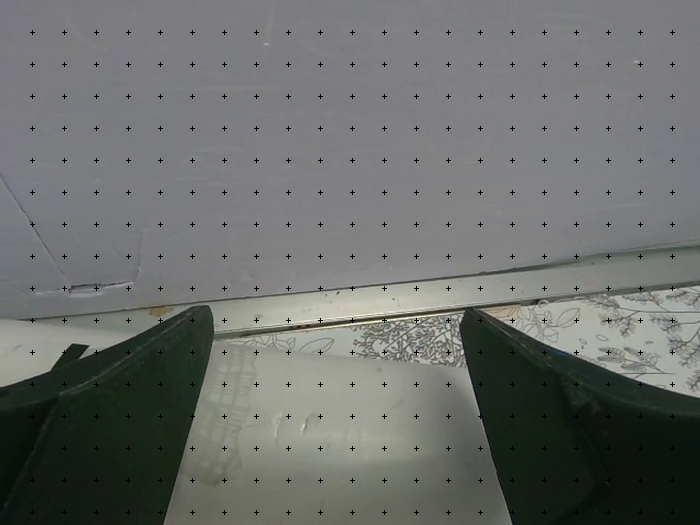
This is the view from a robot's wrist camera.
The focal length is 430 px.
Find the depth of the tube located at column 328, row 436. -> Around 135 mm
